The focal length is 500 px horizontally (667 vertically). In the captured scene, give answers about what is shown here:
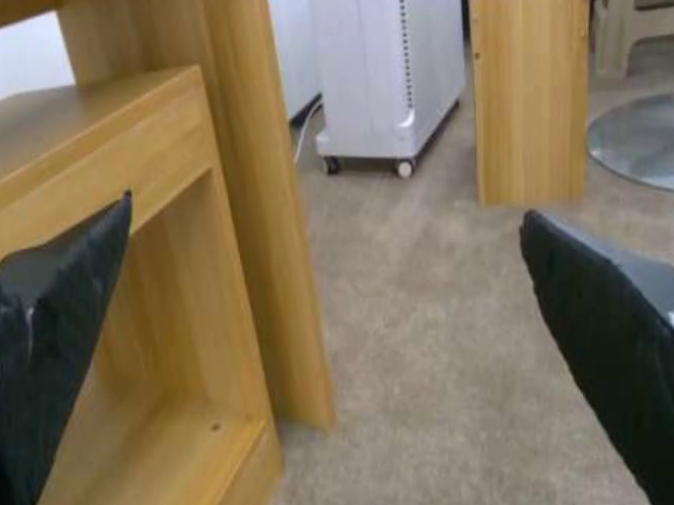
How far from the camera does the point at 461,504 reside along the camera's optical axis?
777 millimetres

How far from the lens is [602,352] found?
0.106m

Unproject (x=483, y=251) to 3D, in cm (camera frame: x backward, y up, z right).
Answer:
(-124.6, 0.3, 35.0)

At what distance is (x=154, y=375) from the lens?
0.843m

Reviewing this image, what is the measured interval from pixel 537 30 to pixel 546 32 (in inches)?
0.75

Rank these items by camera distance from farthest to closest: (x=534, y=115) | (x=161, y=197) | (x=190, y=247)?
(x=534, y=115)
(x=190, y=247)
(x=161, y=197)

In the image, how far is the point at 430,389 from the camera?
3.137 ft

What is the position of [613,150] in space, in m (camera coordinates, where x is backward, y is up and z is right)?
(-1.422, 0.211, 0.747)

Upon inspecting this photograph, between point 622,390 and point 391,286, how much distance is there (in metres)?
1.125

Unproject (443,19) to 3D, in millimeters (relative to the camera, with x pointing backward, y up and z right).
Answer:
(-1621, 563, 339)

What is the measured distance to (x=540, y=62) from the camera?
3.739ft

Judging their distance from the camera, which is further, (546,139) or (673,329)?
(546,139)

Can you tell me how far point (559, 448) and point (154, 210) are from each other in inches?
26.20

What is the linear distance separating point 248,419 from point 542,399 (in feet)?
1.634

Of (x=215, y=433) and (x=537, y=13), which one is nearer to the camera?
(x=215, y=433)

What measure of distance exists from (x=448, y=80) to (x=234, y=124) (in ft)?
3.886

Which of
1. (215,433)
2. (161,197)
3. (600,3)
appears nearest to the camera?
(161,197)

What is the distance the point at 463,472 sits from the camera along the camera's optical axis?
2.670ft

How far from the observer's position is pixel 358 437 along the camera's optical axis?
90.8 cm

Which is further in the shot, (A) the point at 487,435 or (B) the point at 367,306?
(B) the point at 367,306

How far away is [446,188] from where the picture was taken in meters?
1.526

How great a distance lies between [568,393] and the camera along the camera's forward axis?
0.885 metres

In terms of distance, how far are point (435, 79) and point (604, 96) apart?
1.933 ft
